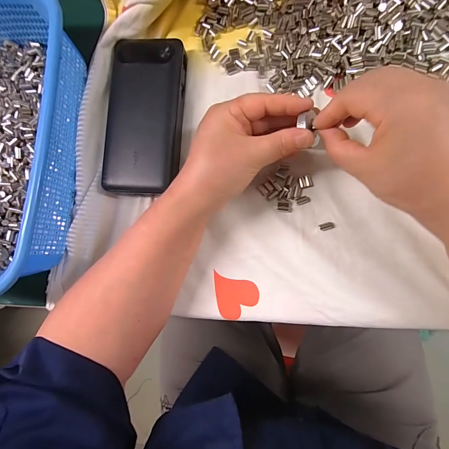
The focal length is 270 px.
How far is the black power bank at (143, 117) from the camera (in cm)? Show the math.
Opposite edges: (152, 39), (139, 195)
True size ~ 15.9 cm
Size in the image = sqrt((152 - 139)**2 + (195 - 39)**2) = 157 px
Distance from the camera = focal length * true size / size in the image = 270 * 15.9 / 157 = 27.3 cm
